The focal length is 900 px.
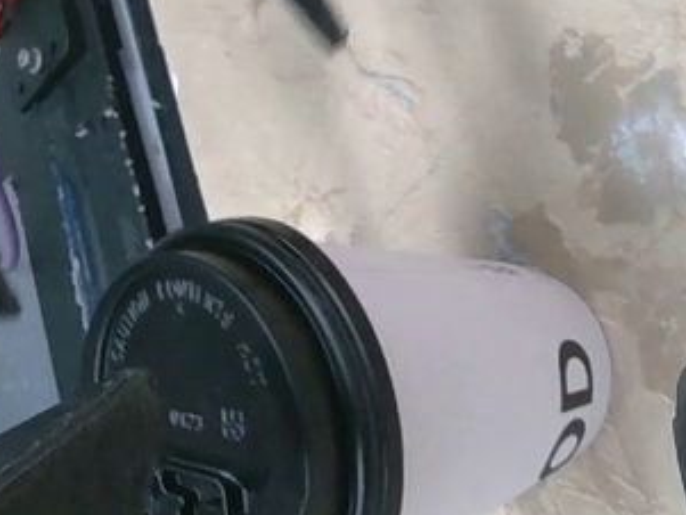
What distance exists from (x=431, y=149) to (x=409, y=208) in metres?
0.022

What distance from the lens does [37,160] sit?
0.492 metres

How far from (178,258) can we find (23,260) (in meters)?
0.352

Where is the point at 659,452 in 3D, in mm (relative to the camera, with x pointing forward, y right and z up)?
(236, 86, -53)

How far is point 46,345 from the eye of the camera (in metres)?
0.495

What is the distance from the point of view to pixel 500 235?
275 mm

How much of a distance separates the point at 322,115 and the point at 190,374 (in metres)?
0.171

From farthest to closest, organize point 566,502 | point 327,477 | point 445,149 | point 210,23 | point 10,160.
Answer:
point 10,160 → point 210,23 → point 445,149 → point 566,502 → point 327,477

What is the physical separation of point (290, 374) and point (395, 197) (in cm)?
15.5

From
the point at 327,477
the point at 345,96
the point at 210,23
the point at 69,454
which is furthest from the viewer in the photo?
the point at 210,23

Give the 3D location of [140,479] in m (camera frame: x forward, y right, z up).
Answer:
(0.143, -0.032, -0.035)

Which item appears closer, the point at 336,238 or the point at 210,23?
the point at 336,238

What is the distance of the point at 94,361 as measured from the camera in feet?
0.684

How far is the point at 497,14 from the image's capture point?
274 millimetres

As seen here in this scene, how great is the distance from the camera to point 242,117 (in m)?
0.371

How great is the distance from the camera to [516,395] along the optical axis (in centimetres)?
20.3

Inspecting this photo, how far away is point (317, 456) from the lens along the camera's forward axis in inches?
6.32

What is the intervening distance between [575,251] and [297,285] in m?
0.115

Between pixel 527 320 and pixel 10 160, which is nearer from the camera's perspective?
pixel 527 320

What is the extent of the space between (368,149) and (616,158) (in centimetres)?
9.9

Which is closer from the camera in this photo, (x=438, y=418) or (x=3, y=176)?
(x=438, y=418)

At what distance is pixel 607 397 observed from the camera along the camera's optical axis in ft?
0.804

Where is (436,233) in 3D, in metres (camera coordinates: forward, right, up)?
(0.295, 0.031, 0.008)
